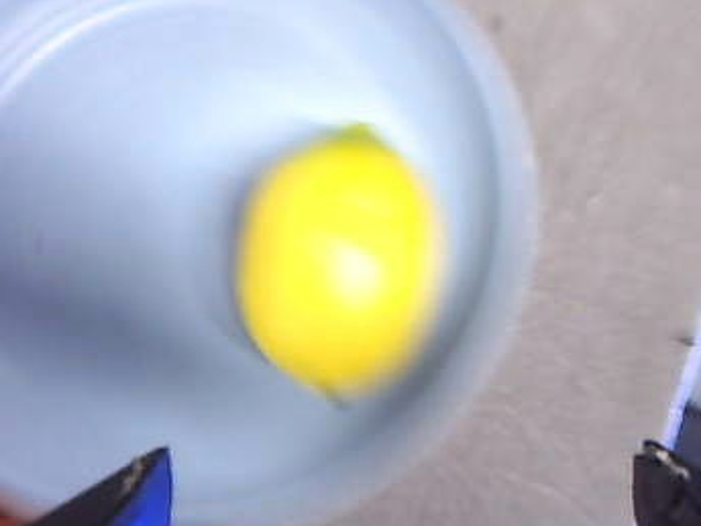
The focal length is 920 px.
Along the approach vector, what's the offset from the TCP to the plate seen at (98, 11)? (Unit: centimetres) 20.3
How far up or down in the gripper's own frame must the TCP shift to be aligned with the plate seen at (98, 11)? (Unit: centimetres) 5.0 up
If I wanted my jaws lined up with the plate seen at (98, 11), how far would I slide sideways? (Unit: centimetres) 10.1 left
